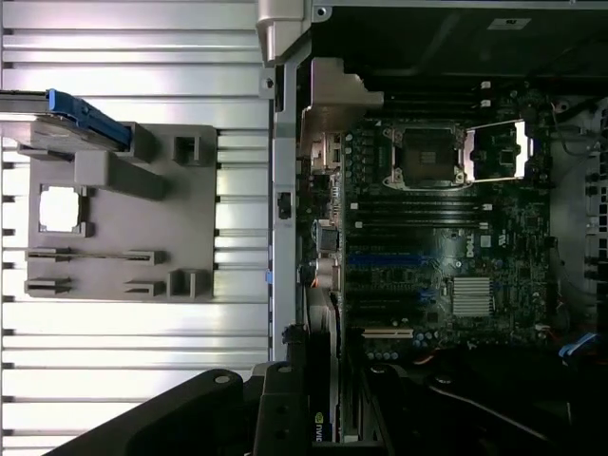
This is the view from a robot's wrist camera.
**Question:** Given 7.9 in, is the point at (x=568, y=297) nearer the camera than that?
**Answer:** No

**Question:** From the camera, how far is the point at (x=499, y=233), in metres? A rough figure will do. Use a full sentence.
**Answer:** Seen from the camera, the point at (x=499, y=233) lies at a depth of 0.43 m.

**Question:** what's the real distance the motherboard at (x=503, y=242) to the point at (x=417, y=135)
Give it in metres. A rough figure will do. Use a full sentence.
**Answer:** The straight-line distance between the motherboard at (x=503, y=242) and the point at (x=417, y=135) is 0.16 m.

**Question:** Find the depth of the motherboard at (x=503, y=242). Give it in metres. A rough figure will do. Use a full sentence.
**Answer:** Looking through the camera, the motherboard at (x=503, y=242) is about 0.43 m away.

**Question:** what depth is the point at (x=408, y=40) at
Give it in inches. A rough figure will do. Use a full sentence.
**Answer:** The range from the camera to the point at (x=408, y=40) is 14 in.

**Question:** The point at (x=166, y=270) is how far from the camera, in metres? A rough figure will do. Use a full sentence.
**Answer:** From where the picture was taken, the point at (x=166, y=270) is about 0.44 m away.

